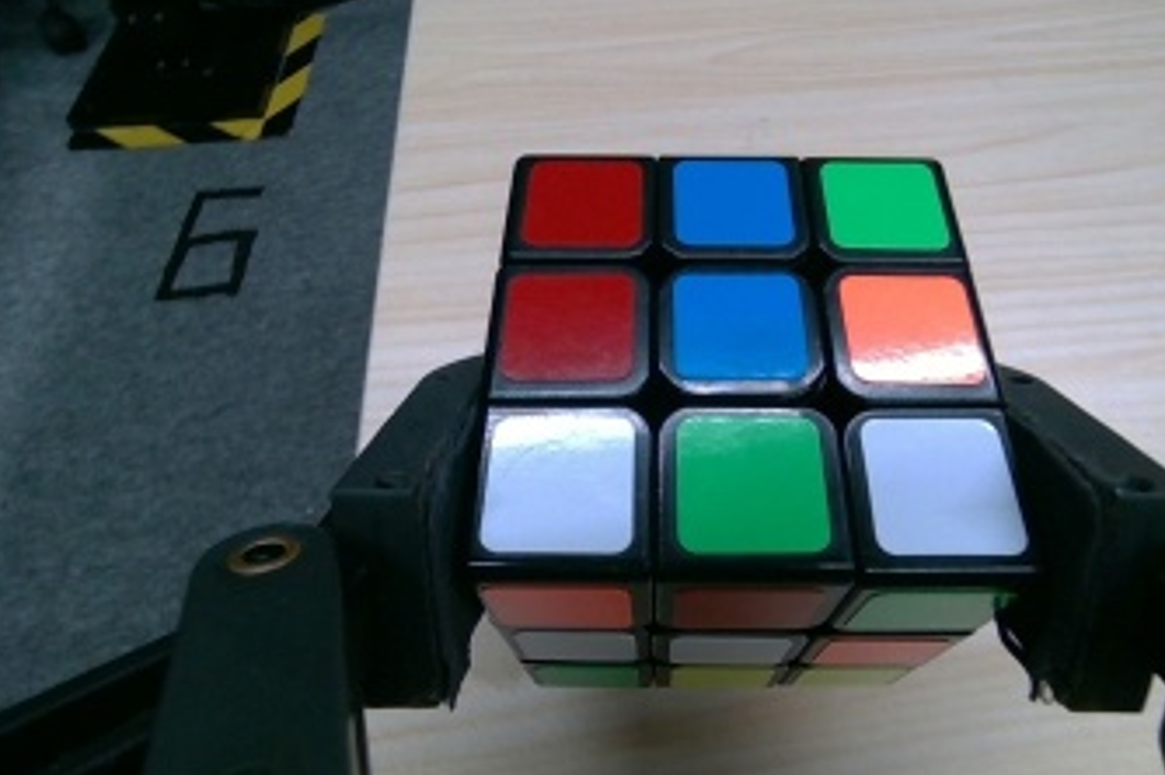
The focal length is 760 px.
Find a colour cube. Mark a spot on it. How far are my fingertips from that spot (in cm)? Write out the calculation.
Where the fingertips would meet: at (723, 424), depth ≈ 11.4 cm
Colour cube: at (748, 521), depth ≈ 7.1 cm
Ahead = object depth − fingertip depth = 7.1 − 11.4 = -4.3 cm
Right of the fingertips ≈ -0.1 cm
Down from the fingertips ≈ 0.6 cm
Straight-line distance = √(ahead² + right² + down²) = √((-4.3)² + (-0.1)² + 0.6²) = 4.3 cm
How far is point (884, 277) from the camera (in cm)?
8.5
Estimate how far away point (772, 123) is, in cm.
23.9
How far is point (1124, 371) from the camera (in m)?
0.187
